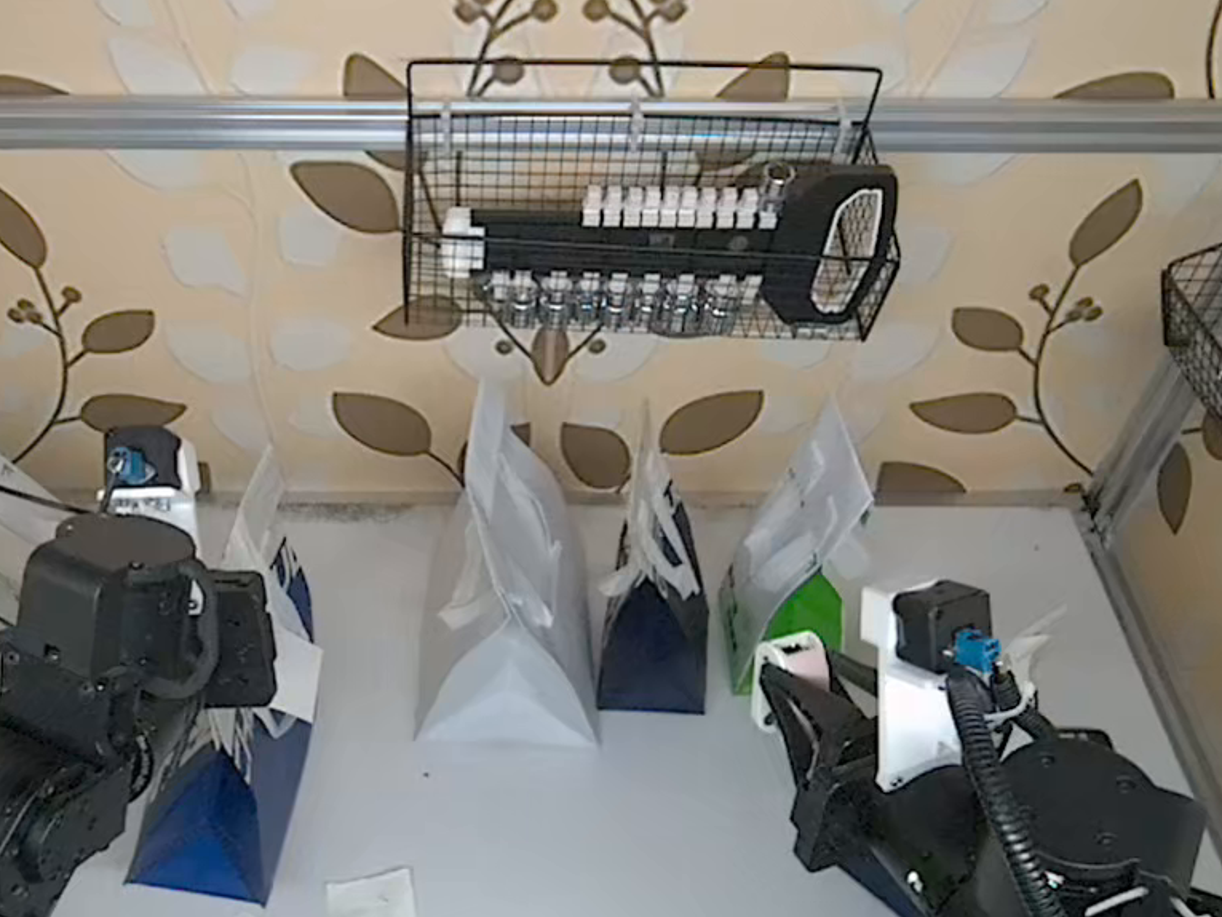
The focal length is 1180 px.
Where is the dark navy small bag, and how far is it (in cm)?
(668, 539), 97.9 cm
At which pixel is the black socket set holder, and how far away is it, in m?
(813, 243), 0.851 m
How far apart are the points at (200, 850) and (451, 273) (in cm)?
44.8
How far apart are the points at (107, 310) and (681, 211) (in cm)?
55.0
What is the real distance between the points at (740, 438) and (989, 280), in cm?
26.9
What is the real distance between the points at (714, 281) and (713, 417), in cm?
30.4
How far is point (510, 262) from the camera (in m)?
0.87
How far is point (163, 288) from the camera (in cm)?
107.2
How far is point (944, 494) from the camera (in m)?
1.26
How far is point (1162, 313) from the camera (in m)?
0.89
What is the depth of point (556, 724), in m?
1.04
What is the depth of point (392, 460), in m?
1.22
